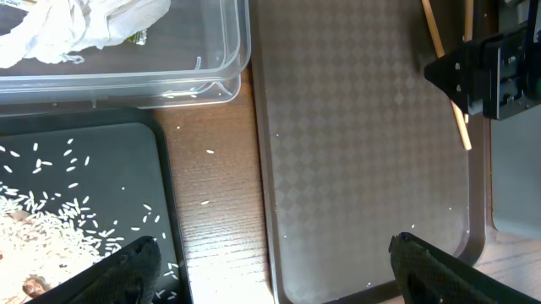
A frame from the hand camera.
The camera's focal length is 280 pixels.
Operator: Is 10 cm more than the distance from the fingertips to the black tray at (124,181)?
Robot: no
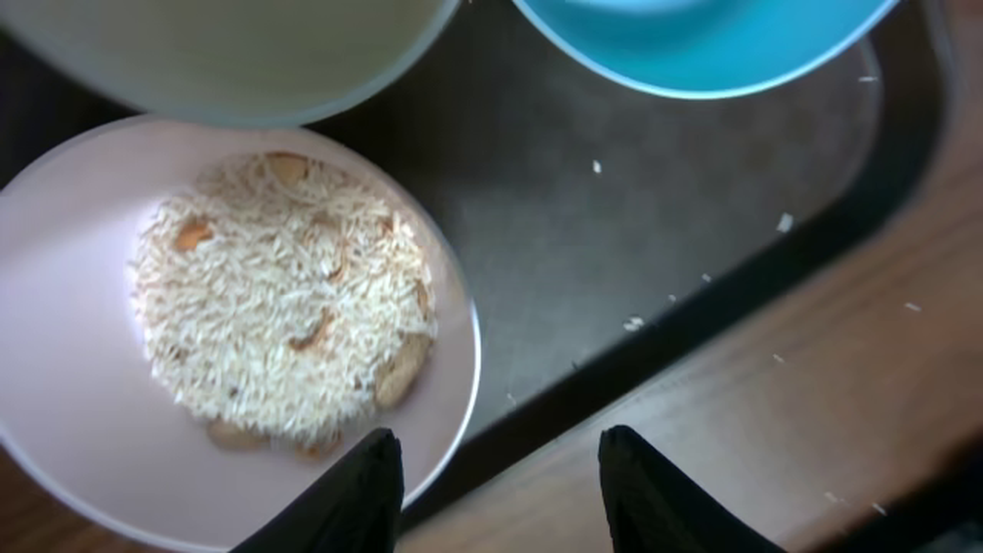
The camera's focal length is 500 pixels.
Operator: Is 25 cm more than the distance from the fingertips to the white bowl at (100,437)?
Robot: yes
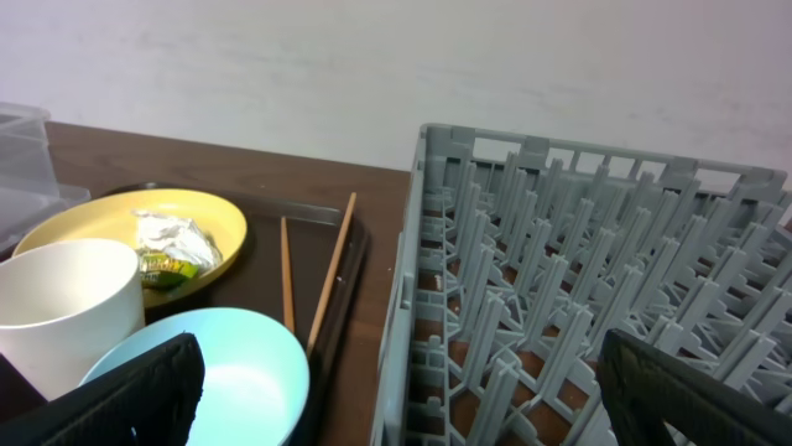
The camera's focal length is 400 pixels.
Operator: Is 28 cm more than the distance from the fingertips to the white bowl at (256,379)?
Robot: yes
